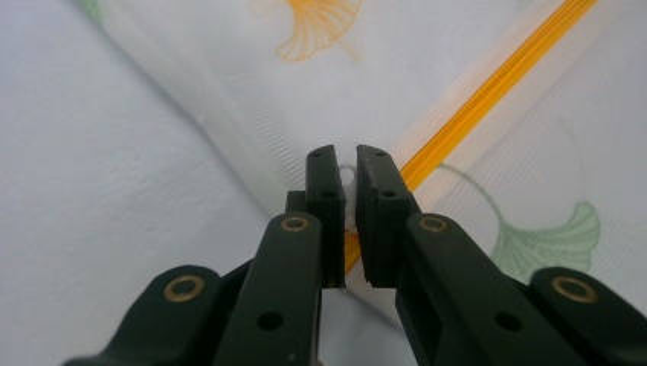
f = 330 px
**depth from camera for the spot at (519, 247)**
Approx. 119 mm.

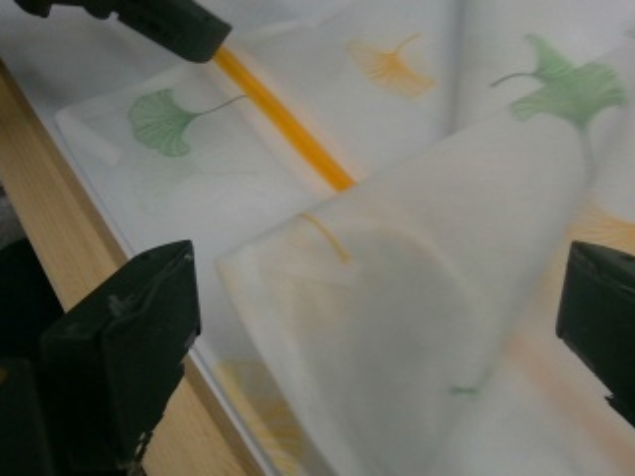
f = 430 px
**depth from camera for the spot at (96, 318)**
Approx. 65 mm.

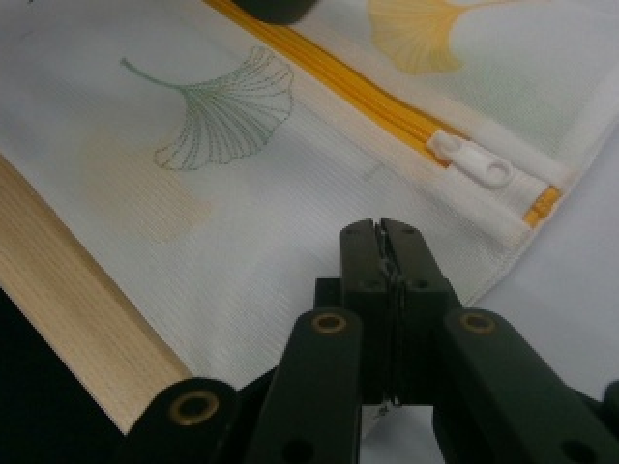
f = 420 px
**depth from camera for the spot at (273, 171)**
Approx. 133 mm.

